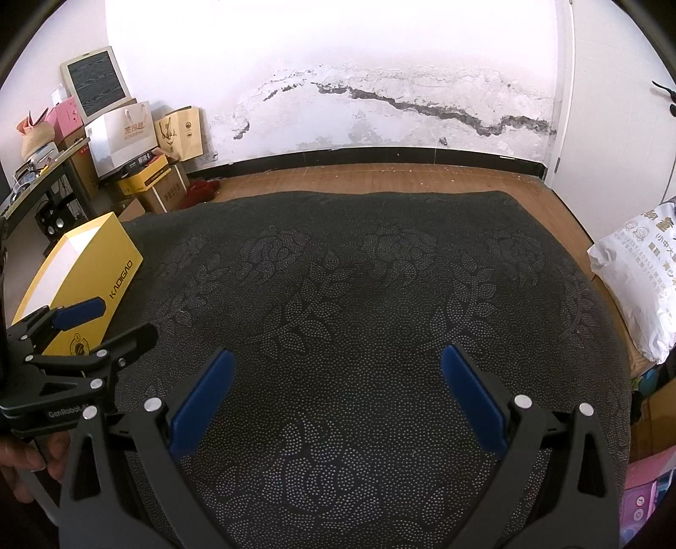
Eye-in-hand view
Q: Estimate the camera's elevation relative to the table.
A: 8.4 in
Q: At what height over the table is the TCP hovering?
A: 3.6 in
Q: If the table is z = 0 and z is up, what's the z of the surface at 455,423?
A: 0.0 in
